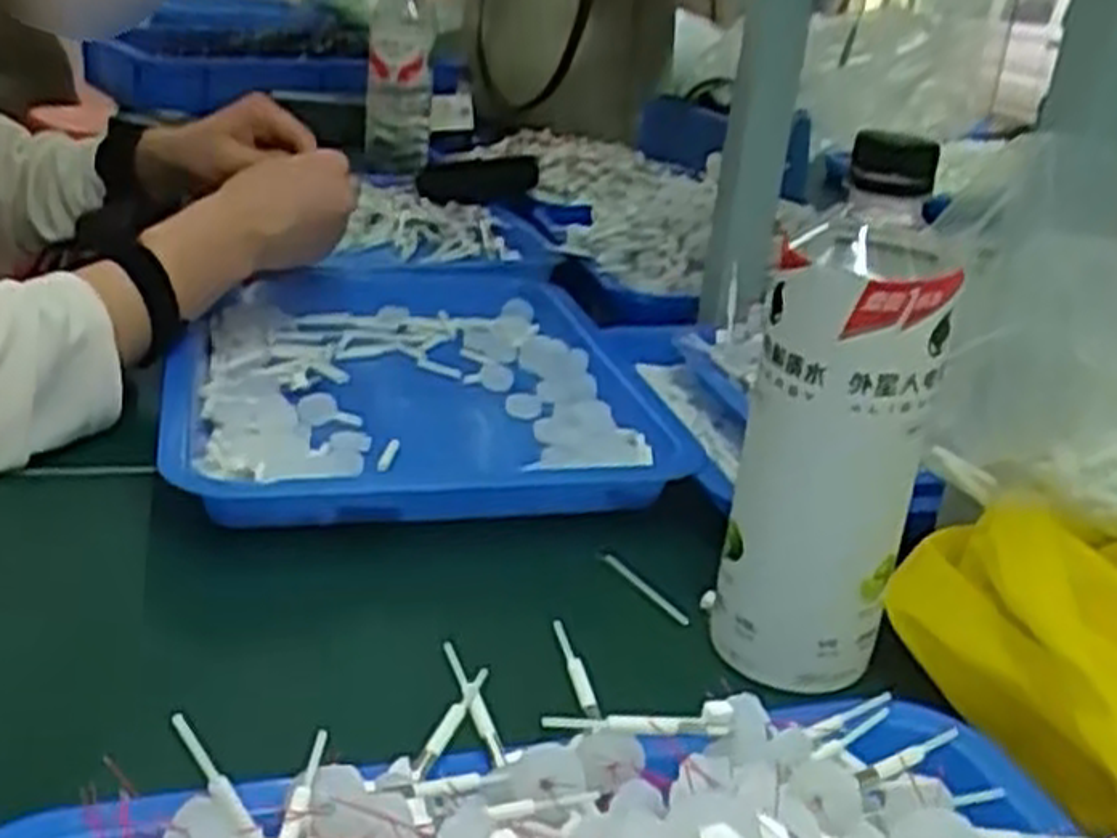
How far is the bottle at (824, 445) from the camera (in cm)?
45.6
